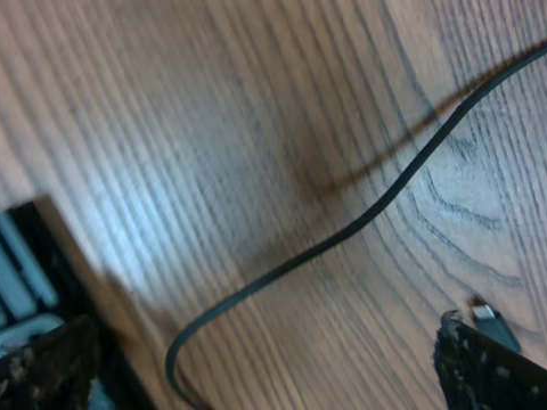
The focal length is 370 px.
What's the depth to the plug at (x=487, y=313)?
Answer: 17.0cm
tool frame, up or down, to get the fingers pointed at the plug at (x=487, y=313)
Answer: down
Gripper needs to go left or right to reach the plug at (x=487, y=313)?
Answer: right
